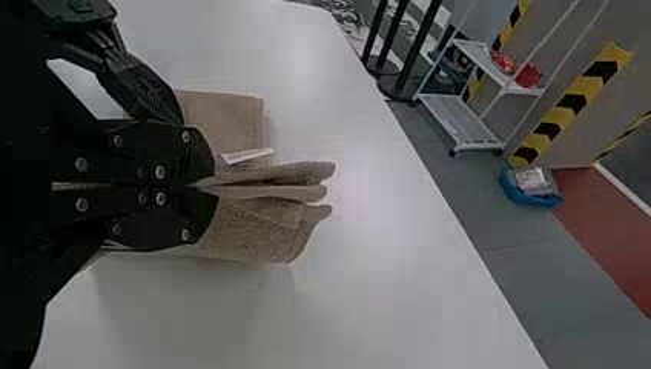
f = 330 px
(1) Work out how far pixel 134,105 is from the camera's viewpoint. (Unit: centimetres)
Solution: Around 36.9cm.
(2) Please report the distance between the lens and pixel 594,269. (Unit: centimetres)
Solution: The camera is 168.7cm from pixel 594,269.
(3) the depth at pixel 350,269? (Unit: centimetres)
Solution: Approximately 34.4cm.
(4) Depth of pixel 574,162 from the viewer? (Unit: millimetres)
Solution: The depth is 2305mm.
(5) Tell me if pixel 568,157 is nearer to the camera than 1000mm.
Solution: no
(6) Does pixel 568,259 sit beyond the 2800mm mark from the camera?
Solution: no
